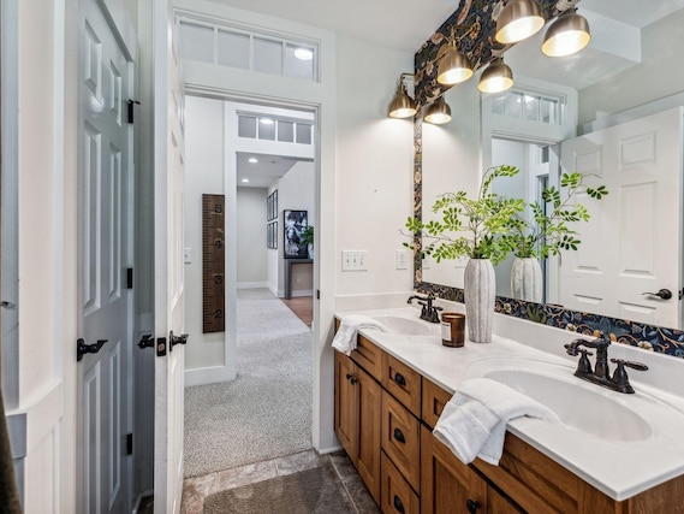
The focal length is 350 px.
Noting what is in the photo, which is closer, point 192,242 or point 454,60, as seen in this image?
point 454,60

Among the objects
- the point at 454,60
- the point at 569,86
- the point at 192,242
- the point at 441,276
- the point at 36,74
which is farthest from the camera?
the point at 192,242

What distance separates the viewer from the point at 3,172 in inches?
27.3

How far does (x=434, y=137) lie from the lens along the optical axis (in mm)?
2078

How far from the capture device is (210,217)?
305 cm

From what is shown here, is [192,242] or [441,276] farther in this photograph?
[192,242]

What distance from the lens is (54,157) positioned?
0.86 m

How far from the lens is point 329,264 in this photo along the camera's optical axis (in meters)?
2.05

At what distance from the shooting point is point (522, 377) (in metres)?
1.12

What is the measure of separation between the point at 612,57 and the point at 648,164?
1.36 ft

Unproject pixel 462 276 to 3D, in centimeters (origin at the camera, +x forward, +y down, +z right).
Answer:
(186, 11, 66)

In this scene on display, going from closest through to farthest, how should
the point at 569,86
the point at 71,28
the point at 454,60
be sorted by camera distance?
the point at 71,28 < the point at 569,86 < the point at 454,60

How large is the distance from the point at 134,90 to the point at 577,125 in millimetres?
1892

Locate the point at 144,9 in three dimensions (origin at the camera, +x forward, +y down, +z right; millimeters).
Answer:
(1688, -1180, -935)

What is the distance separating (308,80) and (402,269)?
1.27m

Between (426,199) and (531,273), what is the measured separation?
34.1 inches

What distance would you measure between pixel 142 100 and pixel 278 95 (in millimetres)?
666

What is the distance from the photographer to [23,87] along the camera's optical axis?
2.40 feet

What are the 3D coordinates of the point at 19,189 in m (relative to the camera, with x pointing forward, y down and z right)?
(0.72, -0.14, -0.65)

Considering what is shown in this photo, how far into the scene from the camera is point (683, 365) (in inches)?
35.7

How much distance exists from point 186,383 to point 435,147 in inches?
107

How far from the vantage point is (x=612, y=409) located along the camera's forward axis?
91 cm
